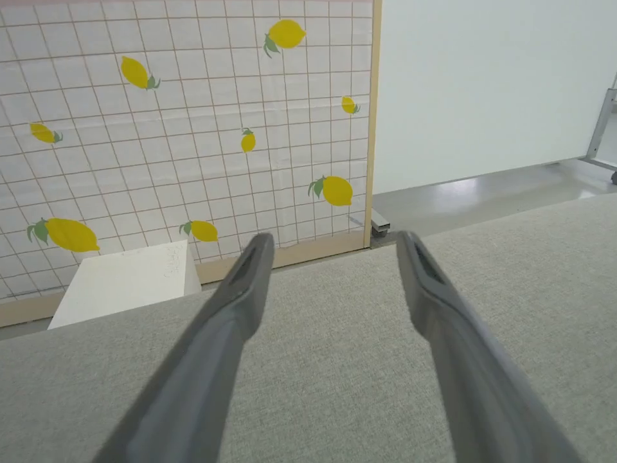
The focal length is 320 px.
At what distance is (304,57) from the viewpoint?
639 millimetres

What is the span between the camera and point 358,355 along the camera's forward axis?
0.685 ft

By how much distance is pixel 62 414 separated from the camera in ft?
0.62

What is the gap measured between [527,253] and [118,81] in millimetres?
688

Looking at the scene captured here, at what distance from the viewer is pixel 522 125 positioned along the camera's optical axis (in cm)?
111.9

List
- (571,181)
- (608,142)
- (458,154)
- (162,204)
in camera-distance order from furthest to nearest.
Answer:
1. (608,142)
2. (571,181)
3. (458,154)
4. (162,204)

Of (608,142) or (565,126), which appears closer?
(565,126)

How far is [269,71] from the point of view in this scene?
2.080 ft

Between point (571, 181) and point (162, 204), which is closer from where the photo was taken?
point (162, 204)

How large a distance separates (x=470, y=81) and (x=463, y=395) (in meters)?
1.14

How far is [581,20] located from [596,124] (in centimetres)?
46.9

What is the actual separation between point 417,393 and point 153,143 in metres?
0.65

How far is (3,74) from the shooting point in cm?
51.5

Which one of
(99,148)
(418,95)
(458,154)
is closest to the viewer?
(99,148)

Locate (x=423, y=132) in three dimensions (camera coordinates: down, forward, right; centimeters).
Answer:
(-32.6, 101.1, 37.9)

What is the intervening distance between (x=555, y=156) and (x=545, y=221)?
1210 mm

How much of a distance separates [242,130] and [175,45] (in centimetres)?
19.2

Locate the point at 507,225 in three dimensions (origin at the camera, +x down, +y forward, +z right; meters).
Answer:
(-0.007, 0.358, 0.233)

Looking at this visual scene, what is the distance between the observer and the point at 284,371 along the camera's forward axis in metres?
0.20

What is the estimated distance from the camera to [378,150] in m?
0.99

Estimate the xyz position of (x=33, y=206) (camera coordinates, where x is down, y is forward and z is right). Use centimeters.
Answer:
(-5.1, 63.2, -54.6)

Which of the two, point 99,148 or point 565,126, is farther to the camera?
point 565,126

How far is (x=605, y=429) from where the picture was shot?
15.4 cm
